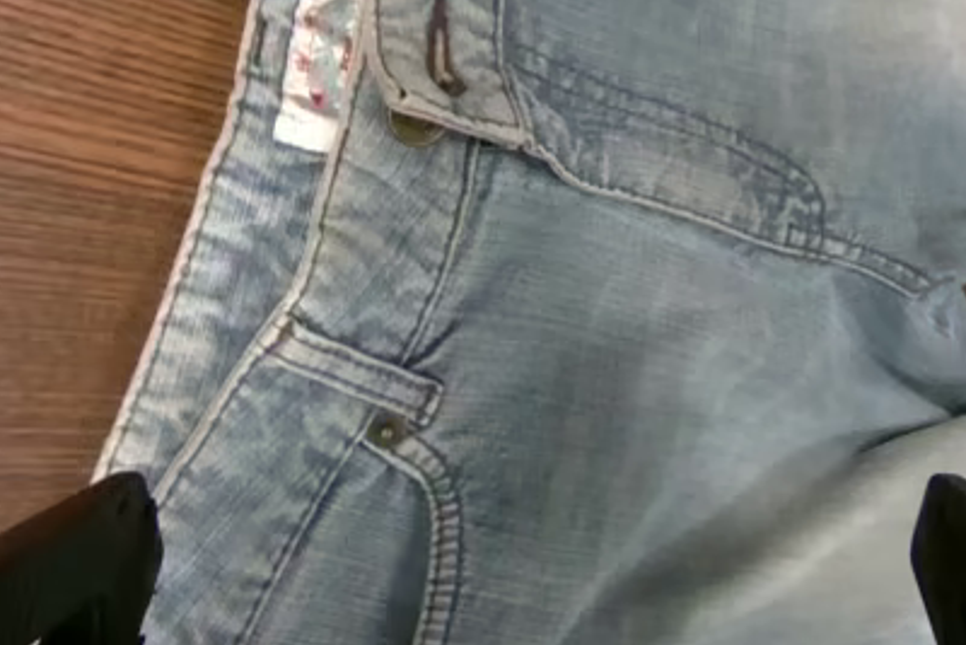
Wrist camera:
how much the gripper must go left-right, up-down and front-back for touching the button at (414, 129) (centimeters)? -> In the tool frame, the button at (414, 129) is offset from the fingertips by 3.4cm to the left, 0.5cm up and 13.1cm forward.
After a 9cm push forward along its pointing axis, is the end effector still shy of the denim at (571, 375)? Yes or no? -> yes
How far across, left or right, is the denim at (571, 375) from the jaws (centimeters)? -> Measured sideways from the fingers, the position of the denim at (571, 375) is 1.0cm to the right.
